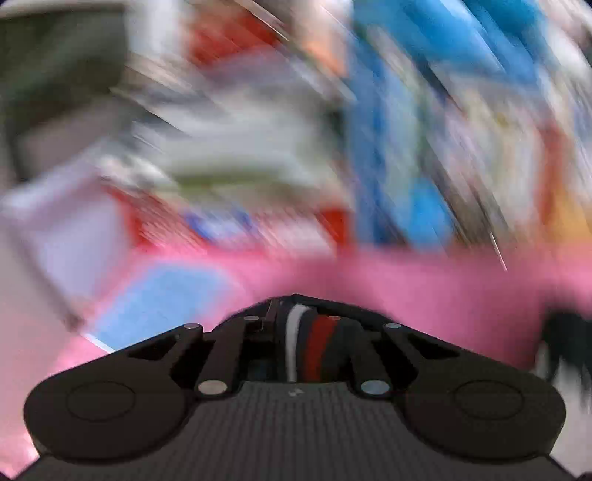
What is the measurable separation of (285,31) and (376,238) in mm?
300

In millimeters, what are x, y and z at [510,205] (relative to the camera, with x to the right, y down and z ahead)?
(352, -58, 351)

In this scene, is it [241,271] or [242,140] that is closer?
[242,140]

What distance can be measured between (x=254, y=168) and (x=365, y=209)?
6.24 inches

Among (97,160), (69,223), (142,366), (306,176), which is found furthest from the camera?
(97,160)

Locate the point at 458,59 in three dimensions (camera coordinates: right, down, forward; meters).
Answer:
(0.207, -0.230, 0.249)

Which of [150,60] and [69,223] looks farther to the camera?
[150,60]

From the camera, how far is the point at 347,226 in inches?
14.21

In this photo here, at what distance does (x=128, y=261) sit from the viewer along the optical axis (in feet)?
1.341

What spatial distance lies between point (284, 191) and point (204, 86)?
15.6 cm

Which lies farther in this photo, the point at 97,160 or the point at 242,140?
the point at 97,160

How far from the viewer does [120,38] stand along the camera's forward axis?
1.120 feet

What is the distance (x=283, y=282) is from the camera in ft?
1.174

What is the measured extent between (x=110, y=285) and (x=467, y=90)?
1.948ft

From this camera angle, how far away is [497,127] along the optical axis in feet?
0.970

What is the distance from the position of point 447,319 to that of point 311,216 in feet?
0.702

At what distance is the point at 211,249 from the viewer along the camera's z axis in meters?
0.417

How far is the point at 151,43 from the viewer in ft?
1.201

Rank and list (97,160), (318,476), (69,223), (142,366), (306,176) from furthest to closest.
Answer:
1. (97,160)
2. (69,223)
3. (306,176)
4. (142,366)
5. (318,476)

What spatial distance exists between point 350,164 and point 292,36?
175 mm

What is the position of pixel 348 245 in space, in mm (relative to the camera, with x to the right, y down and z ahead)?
(72, 6, 377)

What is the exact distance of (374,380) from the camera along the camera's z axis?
0.061 m

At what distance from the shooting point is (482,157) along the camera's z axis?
0.321 m
